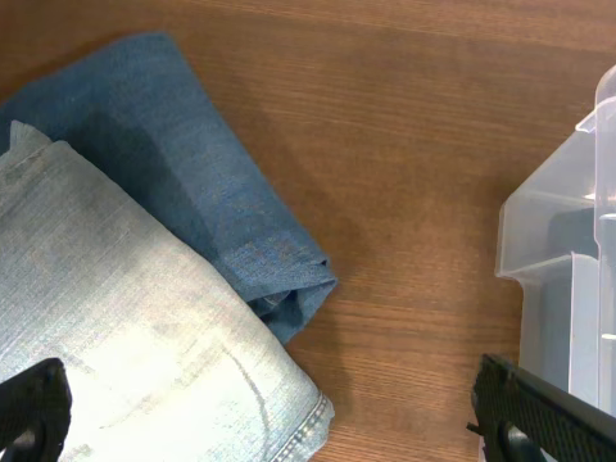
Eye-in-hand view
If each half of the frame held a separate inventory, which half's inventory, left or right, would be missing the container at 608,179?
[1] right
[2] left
2

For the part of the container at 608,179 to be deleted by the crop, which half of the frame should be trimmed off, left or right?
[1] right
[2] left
1

